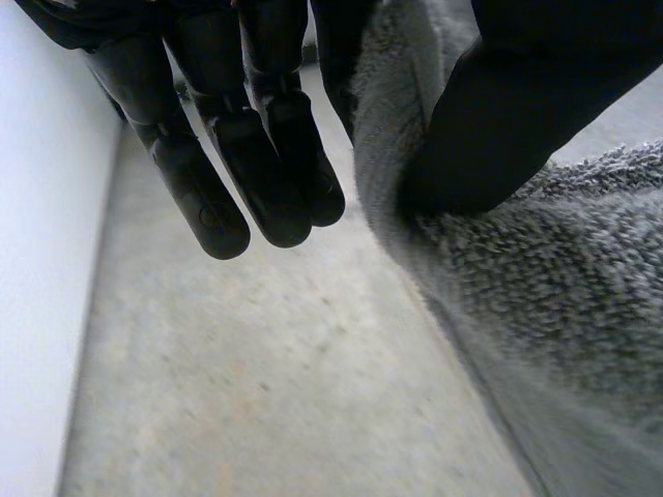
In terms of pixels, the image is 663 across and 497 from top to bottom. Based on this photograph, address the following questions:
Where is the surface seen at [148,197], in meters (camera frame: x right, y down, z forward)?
(-0.437, -0.130, 0.962)

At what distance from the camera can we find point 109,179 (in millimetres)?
1005

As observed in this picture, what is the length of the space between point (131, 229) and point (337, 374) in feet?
1.930

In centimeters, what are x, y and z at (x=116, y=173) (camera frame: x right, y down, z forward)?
(-55.5, -20.3, 103.9)

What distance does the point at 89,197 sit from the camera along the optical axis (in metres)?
0.874

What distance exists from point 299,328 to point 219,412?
171mm

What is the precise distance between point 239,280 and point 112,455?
0.327 m

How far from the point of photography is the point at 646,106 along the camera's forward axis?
90.3 centimetres

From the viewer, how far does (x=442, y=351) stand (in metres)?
0.591

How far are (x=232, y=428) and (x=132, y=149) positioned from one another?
86.4cm

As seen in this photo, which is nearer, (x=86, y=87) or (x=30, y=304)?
(x=30, y=304)

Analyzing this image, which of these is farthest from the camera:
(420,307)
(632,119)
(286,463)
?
(632,119)

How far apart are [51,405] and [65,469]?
0.090 m

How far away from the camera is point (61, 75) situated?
92.1 centimetres

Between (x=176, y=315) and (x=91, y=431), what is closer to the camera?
(x=91, y=431)

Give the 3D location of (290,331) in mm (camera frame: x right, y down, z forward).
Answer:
(-68, 129, 656)

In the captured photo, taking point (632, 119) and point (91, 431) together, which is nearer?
point (91, 431)

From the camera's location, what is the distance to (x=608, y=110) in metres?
0.915

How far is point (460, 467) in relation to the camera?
487 millimetres

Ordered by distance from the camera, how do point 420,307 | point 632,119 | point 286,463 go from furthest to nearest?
point 632,119, point 420,307, point 286,463

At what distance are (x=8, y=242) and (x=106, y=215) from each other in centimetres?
33.5

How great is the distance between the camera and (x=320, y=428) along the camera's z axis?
0.546m

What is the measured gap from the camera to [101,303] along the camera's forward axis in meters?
0.758
